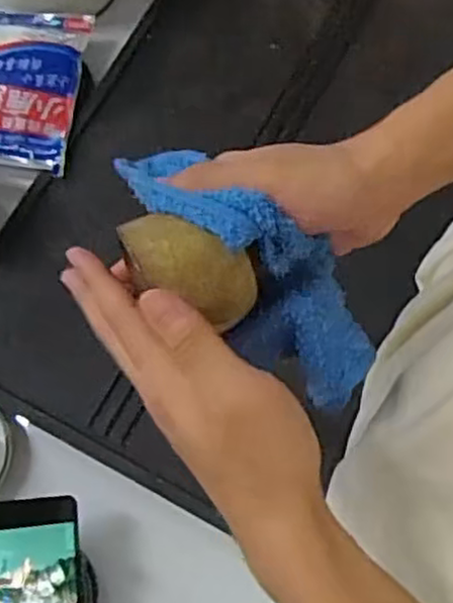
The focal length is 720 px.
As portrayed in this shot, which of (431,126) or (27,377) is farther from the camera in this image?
(27,377)

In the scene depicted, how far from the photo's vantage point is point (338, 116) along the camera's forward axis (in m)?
0.700

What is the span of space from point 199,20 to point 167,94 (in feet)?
0.307

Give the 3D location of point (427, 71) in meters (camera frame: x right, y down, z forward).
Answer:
(0.201, -0.231, 0.708)

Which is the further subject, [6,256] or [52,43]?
[52,43]

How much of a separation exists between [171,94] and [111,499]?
38.2cm

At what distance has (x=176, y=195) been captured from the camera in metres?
0.323

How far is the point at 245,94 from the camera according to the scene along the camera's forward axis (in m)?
0.708

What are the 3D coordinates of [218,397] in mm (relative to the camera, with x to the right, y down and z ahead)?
(-3, 37, 285)

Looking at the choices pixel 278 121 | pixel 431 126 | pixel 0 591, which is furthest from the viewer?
pixel 278 121

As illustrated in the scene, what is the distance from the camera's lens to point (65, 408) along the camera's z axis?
2.033ft

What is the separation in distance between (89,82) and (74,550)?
1.423ft

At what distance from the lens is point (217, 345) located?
0.970 feet

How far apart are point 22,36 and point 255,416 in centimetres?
56.2

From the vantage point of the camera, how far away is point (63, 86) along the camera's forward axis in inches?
27.40

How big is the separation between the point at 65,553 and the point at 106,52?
0.493 meters

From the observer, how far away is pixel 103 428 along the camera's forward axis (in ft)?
2.021

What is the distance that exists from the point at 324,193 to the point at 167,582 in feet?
1.346

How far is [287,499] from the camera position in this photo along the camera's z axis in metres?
0.292

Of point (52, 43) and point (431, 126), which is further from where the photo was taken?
point (52, 43)

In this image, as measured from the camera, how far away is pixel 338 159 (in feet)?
1.100

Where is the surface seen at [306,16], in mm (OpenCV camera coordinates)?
(84, -297, 736)

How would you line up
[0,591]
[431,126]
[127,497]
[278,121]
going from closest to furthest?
[431,126] < [0,591] < [127,497] < [278,121]
